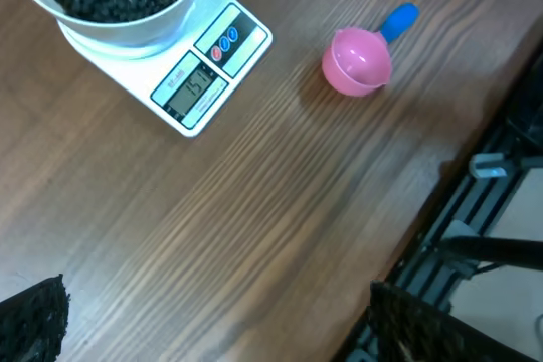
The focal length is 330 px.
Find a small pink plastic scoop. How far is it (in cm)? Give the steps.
Location: (356, 64)
Edge pixels: (337, 31), (389, 53)
Span in pixels = sqrt((389 - 337)^2 + (53 - 31)^2) = 56 px
Physical span: about 6.1 cm
Depth = focal length * physical span / span in pixels = 330 * 6.1 / 56 = 35.9 cm
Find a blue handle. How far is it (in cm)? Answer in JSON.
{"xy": [402, 18], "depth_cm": 36.4}
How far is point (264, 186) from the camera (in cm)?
35.7
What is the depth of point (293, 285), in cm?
34.9
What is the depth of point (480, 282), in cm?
36.1
